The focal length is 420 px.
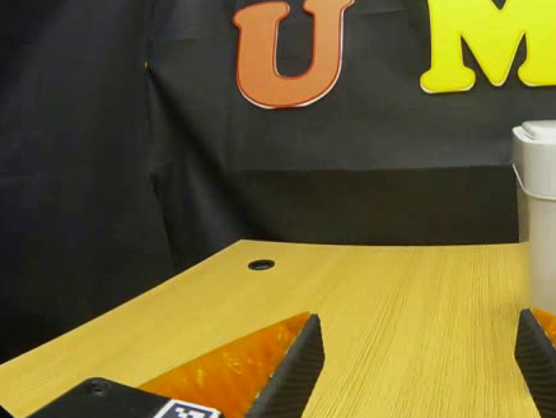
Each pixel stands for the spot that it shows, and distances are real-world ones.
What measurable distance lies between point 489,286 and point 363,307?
18.0 centimetres

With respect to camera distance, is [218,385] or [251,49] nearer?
[218,385]

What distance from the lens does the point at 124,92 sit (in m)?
0.91

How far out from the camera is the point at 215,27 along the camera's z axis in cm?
83.4

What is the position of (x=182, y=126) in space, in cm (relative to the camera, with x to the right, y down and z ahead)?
(-22.9, -20.1, 91.3)

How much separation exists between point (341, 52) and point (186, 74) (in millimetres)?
366

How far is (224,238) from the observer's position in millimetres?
936

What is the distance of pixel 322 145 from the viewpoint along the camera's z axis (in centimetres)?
76.8

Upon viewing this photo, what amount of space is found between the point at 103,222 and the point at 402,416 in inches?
31.46

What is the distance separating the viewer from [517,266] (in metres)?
0.54

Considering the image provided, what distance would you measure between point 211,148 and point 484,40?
1.997ft

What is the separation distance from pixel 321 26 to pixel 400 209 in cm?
44.0

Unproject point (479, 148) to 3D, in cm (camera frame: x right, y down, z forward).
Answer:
(34.8, -11.7, 63.9)

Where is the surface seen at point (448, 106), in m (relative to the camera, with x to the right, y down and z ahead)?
(0.301, -0.209, 0.660)

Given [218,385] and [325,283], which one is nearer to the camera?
[218,385]

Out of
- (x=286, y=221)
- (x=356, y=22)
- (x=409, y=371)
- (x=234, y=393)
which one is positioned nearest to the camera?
(x=234, y=393)

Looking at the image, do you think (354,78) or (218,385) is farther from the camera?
(354,78)

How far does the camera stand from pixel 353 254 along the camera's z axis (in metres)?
0.71

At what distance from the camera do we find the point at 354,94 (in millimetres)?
735

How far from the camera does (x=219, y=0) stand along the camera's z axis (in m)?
0.82

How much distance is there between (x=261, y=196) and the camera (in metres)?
0.84

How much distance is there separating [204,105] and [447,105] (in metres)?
0.52

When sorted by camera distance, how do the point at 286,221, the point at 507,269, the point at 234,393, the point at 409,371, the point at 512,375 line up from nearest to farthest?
1. the point at 234,393
2. the point at 512,375
3. the point at 409,371
4. the point at 507,269
5. the point at 286,221
